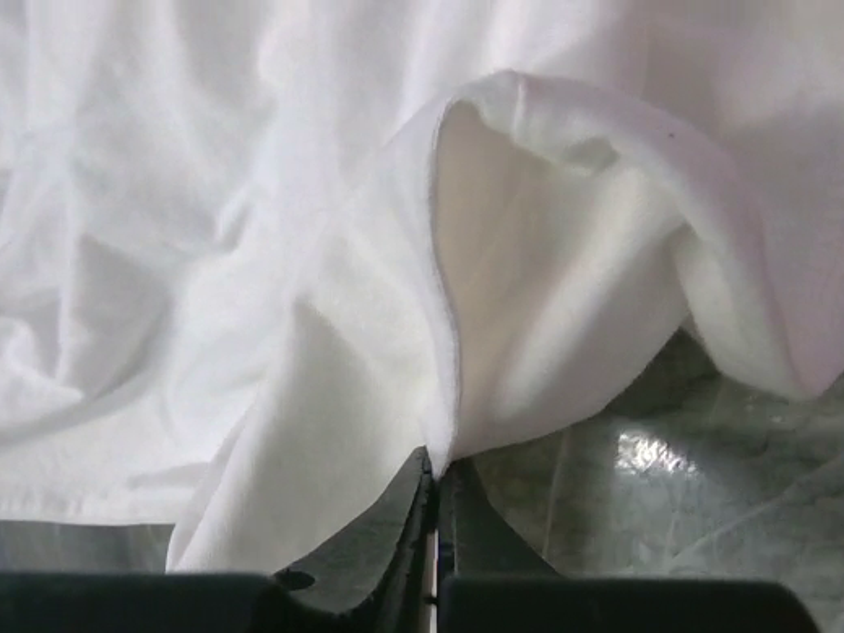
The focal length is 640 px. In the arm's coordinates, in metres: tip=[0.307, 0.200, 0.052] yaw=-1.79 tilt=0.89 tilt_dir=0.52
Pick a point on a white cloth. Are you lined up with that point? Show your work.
White cloth: at (615, 166)
Going straight down, the gripper lands at: (542, 422)
Gap right in the picture ≈ 0.036 m
Gap up in the picture ≈ 0.065 m
Picture right, in the arm's axes = (cos(yaw), sin(yaw)) = (cos(-1.79), sin(-1.79)) = (-0.217, -0.976)
Picture up, in the arm's axes = (-sin(yaw), cos(yaw)) = (0.976, -0.217)
Move = gap right * picture right + gap up * picture up = 0.036 * (-0.217, -0.976) + 0.065 * (0.976, -0.217) = (0.056, -0.049) m
Target = tip + move = (0.307, 0.200) + (0.056, -0.049) = (0.363, 0.151) m
Distance to move = sqrt(0.056^2 + (-0.049)^2) = 0.074 m
Lined up (within 0.02 m)? 0.074 >= 0.02, so no
